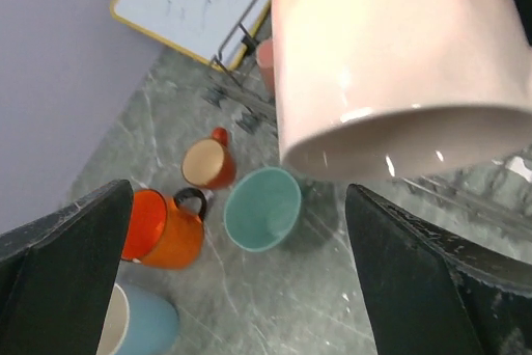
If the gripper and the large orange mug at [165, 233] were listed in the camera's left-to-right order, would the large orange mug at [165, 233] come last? No.
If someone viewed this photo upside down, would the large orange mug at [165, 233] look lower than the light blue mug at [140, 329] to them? Yes.
